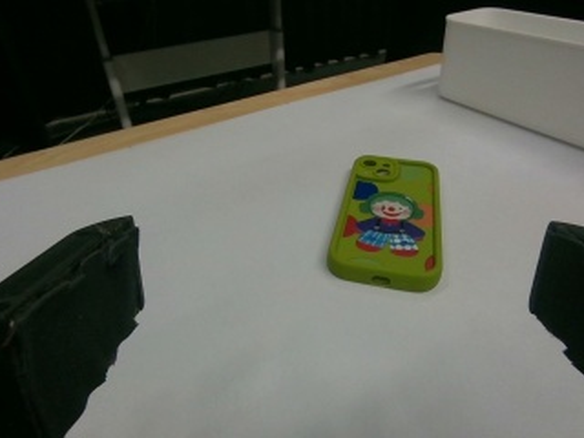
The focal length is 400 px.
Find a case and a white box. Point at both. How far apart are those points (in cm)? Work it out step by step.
Case: pixel (385, 238), depth ≈ 27.9 cm
White box: pixel (583, 79), depth ≈ 36.8 cm
Gap across the image ≈ 25.1 cm
Depth gap = 36.8 − 27.9 = 8.9 cm
Straight-line distance = √(gap across the image² + depth gap²) = √(25.1² + 8.9²) = 26.6 cm
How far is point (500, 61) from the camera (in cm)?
42.4
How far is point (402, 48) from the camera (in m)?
1.564
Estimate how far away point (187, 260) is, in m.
0.282
